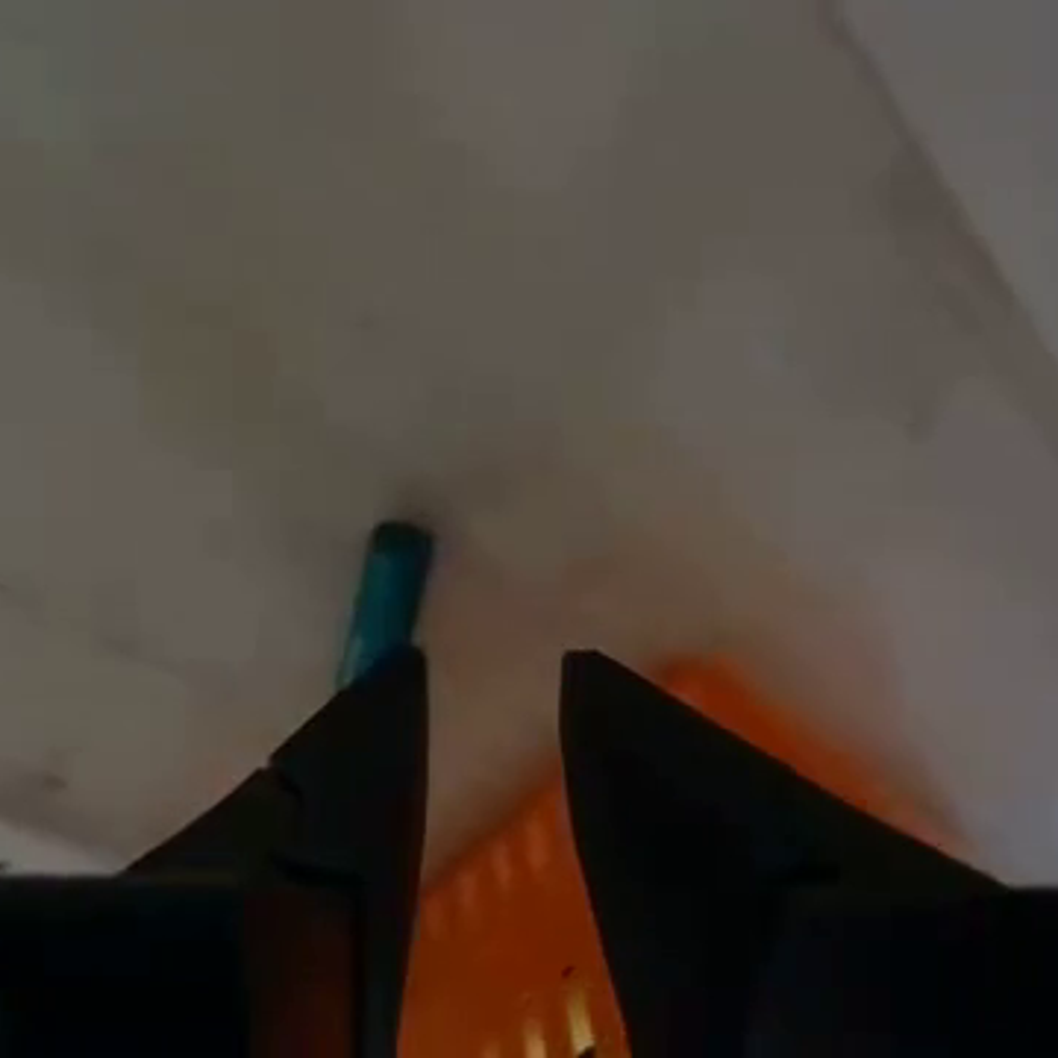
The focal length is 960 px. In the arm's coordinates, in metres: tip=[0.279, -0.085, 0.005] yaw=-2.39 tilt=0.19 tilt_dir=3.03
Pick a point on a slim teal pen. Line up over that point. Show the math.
Slim teal pen: at (383, 589)
Where the gripper would land: (483, 609)
Offset right in the picture ~ -0.014 m
Offset up in the picture ~ 0.006 m
Picture right, in the arm's axes = (cos(yaw), sin(yaw)) = (cos(-2.39), sin(-2.39)) = (-0.731, -0.683)
Picture up, in the arm's axes = (-sin(yaw), cos(yaw)) = (0.683, -0.731)
Move = offset right * picture right + offset up * picture up = -0.014 * (-0.731, -0.683) + 0.006 * (0.683, -0.731) = (0.014, 0.005) m
Goal = tip + move = (0.279, -0.085) + (0.014, 0.005) = (0.293, -0.080) m
Length of the move = sqrt(0.014**2 + 0.005**2) = 0.015 m
Lined up before the move (within 0.02 m)? 0.015 < 0.02, so yes
